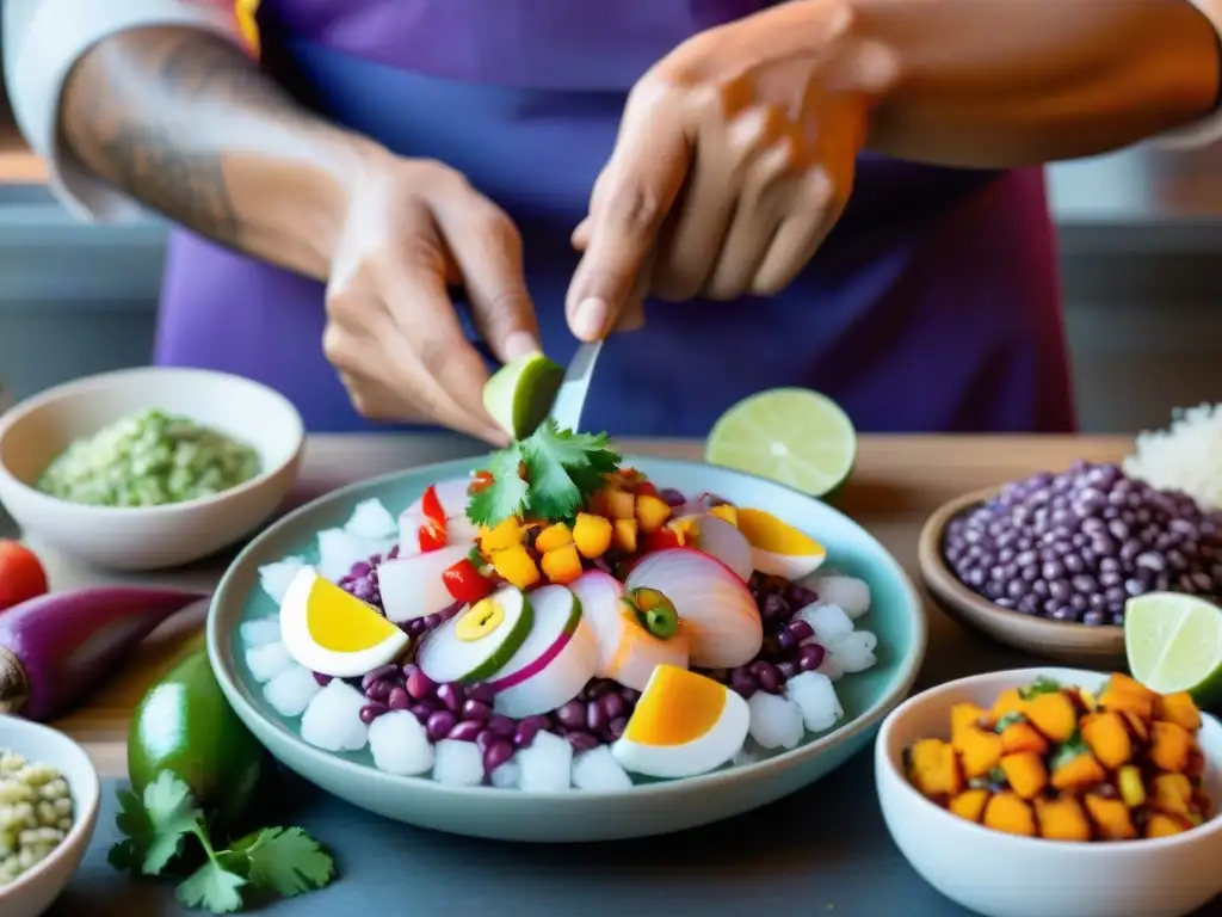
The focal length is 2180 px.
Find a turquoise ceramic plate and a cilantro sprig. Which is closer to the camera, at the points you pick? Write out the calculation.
Turquoise ceramic plate: pixel (574, 804), depth ≈ 71.6 cm
Cilantro sprig: pixel (544, 475), depth ≈ 80.8 cm
Compare the depths: 71.6 < 80.8
Closer: turquoise ceramic plate
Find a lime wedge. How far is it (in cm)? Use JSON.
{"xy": [785, 439], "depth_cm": 100.7}
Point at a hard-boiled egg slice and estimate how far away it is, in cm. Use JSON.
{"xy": [682, 725], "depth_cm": 74.5}
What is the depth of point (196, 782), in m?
0.76
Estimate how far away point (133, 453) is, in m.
0.95
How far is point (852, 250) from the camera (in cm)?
115.1
